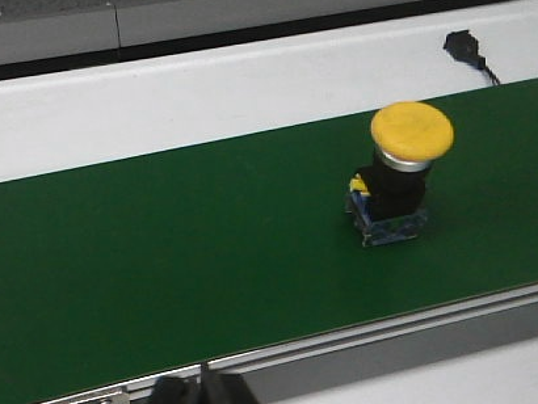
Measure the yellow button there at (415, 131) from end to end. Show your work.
Actual span ≈ 3.7 cm
Edge pixels: (372, 131), (453, 131)
Span in the image = 453 - 372 = 81 px
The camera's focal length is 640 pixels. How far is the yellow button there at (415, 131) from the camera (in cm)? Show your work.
Depth = focal length * actual span / span in the image = 640 * 3.7 / 81 = 29.2 cm
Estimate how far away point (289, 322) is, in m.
0.33
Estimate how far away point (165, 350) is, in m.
0.32
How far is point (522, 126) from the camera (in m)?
0.41
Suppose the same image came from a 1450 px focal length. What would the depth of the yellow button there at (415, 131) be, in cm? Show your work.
Depth = focal length * actual span / span in the image = 1450 * 3.7 / 81 = 66.2 cm
